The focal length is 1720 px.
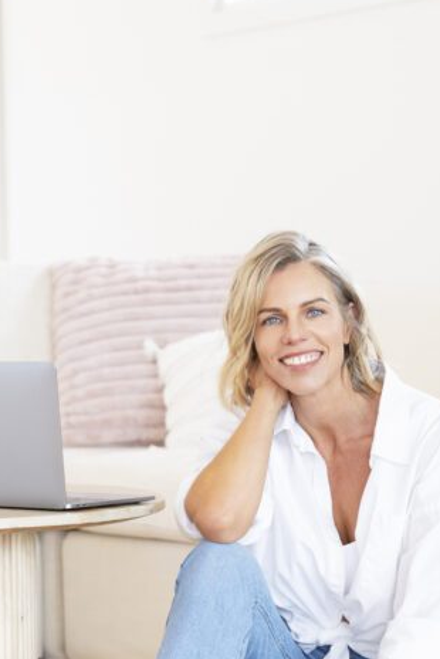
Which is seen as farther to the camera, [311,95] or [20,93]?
[20,93]

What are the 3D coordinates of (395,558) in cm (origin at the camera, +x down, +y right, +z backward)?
(32, 25, -245)

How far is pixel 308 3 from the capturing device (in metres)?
4.74

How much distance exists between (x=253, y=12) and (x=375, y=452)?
2.67 metres

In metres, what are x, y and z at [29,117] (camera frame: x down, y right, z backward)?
(-0.69, -0.62, -5.57)

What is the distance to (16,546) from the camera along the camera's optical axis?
261cm

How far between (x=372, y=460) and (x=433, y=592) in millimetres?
203

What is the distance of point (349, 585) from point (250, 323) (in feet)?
1.33

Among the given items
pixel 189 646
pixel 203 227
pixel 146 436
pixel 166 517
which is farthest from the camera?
pixel 203 227

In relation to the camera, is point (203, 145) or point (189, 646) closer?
point (189, 646)

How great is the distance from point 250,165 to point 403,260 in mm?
617

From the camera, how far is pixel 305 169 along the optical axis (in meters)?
4.77

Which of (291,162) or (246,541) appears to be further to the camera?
(291,162)

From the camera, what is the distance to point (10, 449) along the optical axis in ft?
8.25

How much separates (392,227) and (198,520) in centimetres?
225

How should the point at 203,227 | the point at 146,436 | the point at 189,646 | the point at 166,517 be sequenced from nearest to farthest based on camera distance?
the point at 189,646, the point at 166,517, the point at 146,436, the point at 203,227

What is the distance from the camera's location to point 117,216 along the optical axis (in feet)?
17.4

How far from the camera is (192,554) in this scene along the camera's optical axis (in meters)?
2.45

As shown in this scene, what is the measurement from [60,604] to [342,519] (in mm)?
1424

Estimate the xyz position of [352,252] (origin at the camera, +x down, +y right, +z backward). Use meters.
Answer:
(-0.21, 0.36, -4.67)

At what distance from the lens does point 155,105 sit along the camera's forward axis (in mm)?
5181

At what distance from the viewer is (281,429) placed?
255 centimetres

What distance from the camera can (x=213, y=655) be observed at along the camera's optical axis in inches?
92.4
